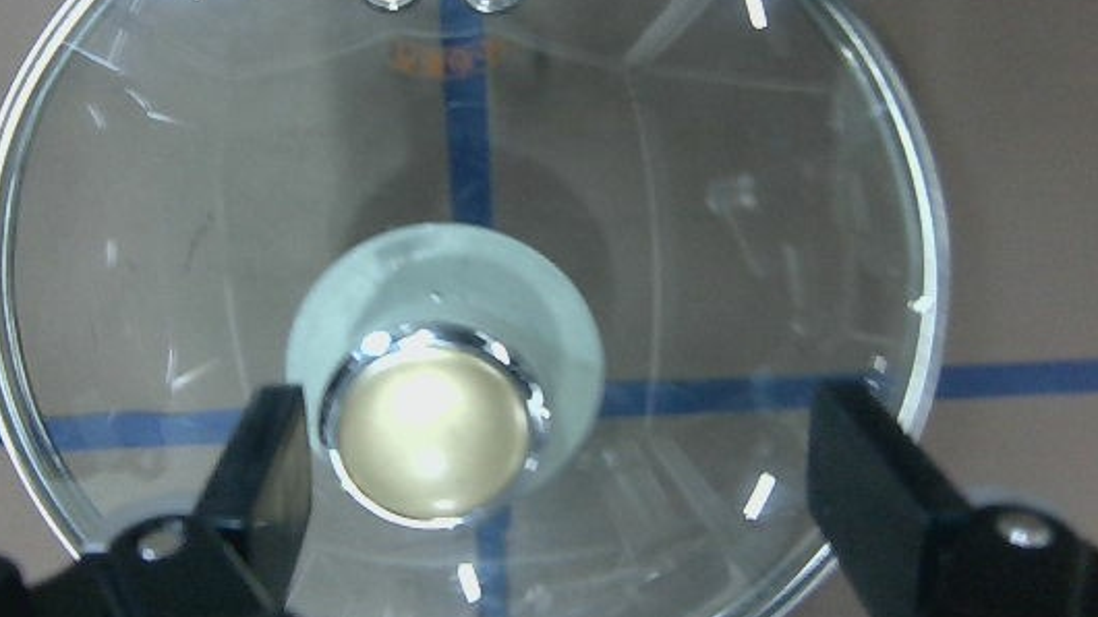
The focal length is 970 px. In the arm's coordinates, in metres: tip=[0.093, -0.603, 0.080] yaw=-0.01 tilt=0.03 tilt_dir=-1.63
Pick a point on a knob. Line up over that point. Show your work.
Knob: at (429, 421)
Spot straight below the gripper: (549, 331)
Offset right in the image ≈ -0.024 m
Offset up in the image ≈ -0.008 m
Image right, in the arm's axes = (cos(yaw), sin(yaw)) = (cos(-0.01), sin(-0.01)) = (1.000, -0.010)
Image up, in the arm's axes = (-sin(yaw), cos(yaw)) = (0.010, 1.000)
Move = offset right × image right + offset up × image up = -0.024 × (1.000, -0.010) + (-0.008) × (0.010, 1.000) = (-0.024, -0.008) m
Target = tip + move = (0.093, -0.603) + (-0.024, -0.008) = (0.069, -0.611) m
Distance to move = √((-0.024)² + (-0.008)²) = 0.025 m
Lined up to begin with (within 0.02 m)? 0.025 ≥ 0.02, so no
